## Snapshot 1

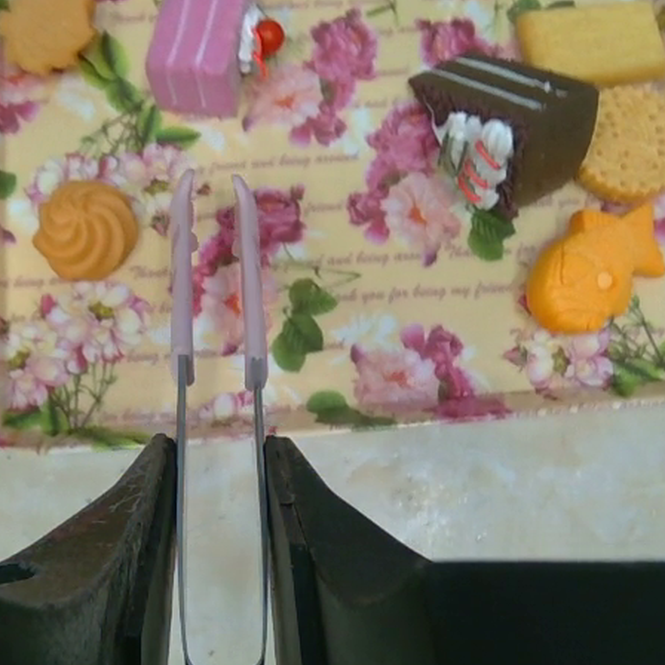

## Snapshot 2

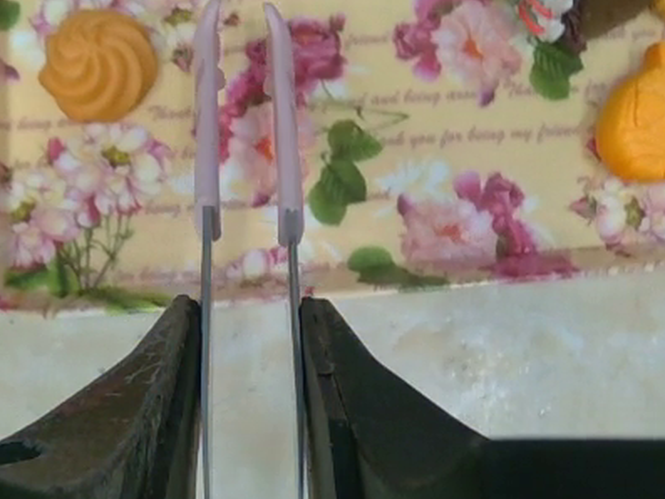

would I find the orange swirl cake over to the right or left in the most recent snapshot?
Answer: Left
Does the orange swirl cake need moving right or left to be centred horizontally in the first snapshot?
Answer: Right
